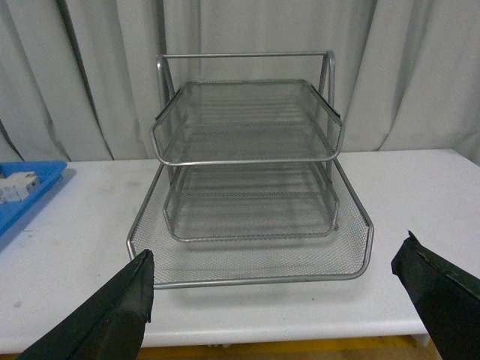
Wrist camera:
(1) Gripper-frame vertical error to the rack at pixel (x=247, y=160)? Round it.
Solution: Down 10 cm
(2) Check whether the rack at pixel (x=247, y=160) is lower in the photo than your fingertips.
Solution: No
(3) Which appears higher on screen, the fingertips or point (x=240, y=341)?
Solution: The fingertips
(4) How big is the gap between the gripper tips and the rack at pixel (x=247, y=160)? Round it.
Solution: About 29 cm
